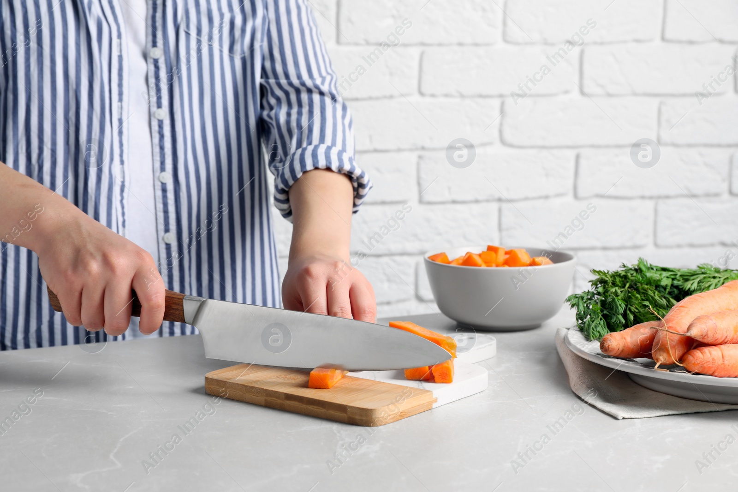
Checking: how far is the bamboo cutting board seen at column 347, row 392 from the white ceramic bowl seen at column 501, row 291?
23.5 centimeters.
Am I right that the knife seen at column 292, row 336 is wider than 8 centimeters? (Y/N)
N.
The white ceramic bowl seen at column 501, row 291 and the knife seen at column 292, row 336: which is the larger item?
The knife.
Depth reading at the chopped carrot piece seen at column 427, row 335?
81.1 centimeters.
